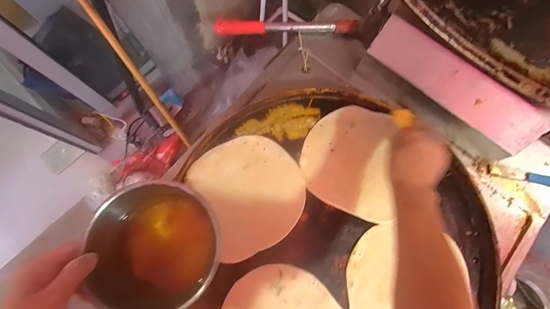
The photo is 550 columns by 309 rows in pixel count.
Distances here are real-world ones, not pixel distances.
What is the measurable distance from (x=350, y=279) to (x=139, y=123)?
44.97 inches

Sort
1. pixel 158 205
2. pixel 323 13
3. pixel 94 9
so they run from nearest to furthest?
pixel 158 205 → pixel 323 13 → pixel 94 9

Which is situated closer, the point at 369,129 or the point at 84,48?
the point at 369,129

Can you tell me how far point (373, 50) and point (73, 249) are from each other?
0.574 meters

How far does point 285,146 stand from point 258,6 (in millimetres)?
863

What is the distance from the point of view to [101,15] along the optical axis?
0.810m

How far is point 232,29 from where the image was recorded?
24.68 inches

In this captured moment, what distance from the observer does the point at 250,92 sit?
60.5 centimetres

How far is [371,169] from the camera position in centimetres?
52.5

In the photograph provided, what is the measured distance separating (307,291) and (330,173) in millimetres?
213

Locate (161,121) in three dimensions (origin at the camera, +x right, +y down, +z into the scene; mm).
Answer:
(-484, -141, 1161)

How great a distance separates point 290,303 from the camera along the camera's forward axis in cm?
46.5

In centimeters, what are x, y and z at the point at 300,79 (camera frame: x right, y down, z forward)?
(5.9, -17.1, 62.5)

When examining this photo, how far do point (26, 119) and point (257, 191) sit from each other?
2.844ft

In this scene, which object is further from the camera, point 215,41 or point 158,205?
point 215,41

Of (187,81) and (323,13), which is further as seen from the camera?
(187,81)

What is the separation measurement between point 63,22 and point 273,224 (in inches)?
45.54

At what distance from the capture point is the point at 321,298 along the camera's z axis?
46.8cm

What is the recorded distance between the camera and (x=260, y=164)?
0.521 m

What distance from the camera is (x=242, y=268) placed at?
0.474 meters

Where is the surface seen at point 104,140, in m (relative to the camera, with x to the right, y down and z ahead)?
(-0.755, -0.061, 1.207)

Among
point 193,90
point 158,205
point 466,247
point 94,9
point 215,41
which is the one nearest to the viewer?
point 158,205

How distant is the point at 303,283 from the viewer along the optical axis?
1.552 feet
